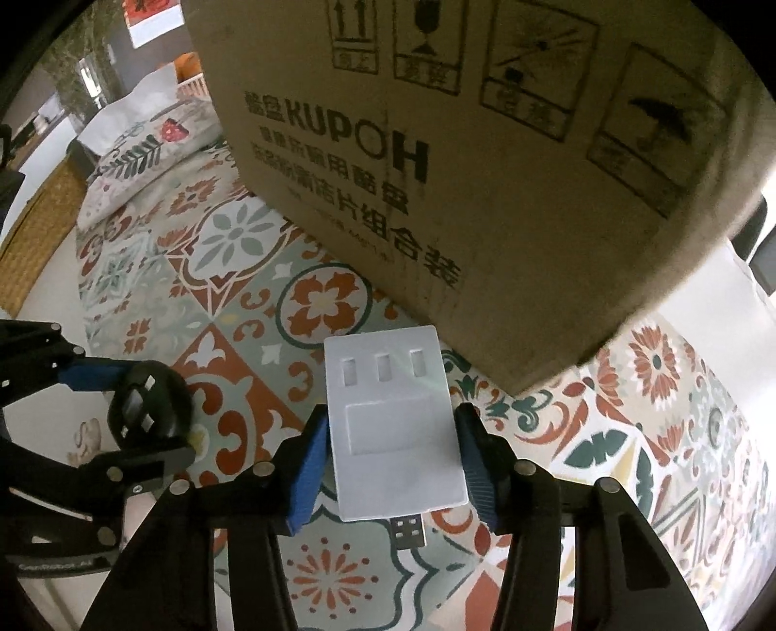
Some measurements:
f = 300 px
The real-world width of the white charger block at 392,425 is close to 4.6cm.
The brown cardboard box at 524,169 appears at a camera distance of 4.6cm.
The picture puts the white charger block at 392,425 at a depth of 10.7cm.
